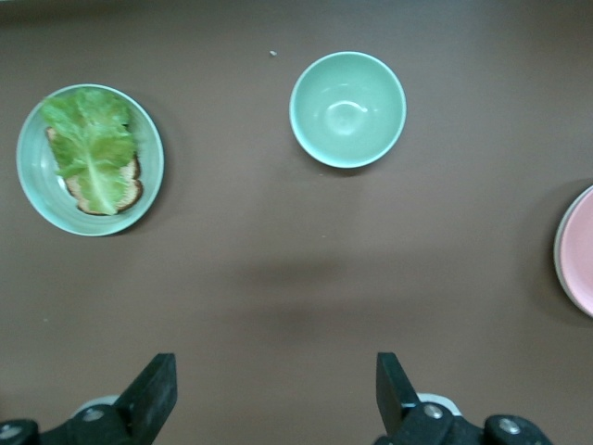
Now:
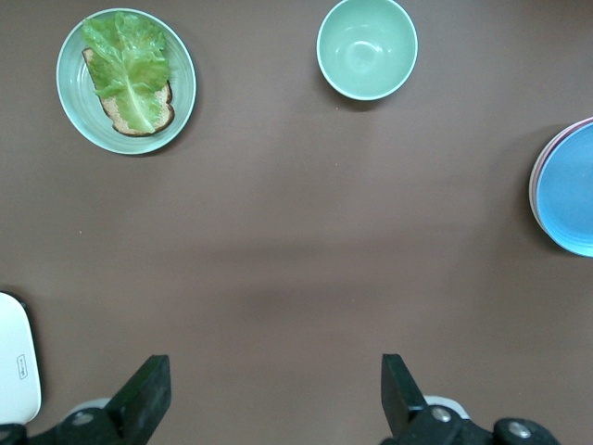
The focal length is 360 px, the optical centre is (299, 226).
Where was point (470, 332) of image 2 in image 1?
hidden
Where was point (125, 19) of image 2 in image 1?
[87, 94]
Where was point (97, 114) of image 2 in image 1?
[61, 194]
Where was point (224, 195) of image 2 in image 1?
[200, 275]
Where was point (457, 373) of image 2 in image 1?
out of view
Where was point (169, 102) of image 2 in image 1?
[136, 177]
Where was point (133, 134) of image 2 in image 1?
[99, 214]
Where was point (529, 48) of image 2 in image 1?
[538, 96]
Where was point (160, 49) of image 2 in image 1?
[123, 124]
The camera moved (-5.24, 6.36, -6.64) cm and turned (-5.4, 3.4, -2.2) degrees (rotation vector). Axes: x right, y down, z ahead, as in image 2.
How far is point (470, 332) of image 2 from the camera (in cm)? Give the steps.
In image 1: hidden, so can't triangulate
Depth by eye ≈ 59.2 cm
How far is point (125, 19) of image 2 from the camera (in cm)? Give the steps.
In image 1: (87, 94)
Lens distortion: small
With the camera's turn undone = (87, 94) rotated by (5.4, -3.4, 2.2) degrees = (54, 39)
Disparity in x = 54 - 125 = -71 px
Pixels from centre = 54 - 299 = -245 px
Depth = (focal length · move right - pixels from centre · move ahead) / disparity = (360 · (-5.24) - (-245) · (-6.64)) / (-71) = (-1886.4 - 1626.8) / (-71) = -3513.2 / (-71) = 49.5 cm
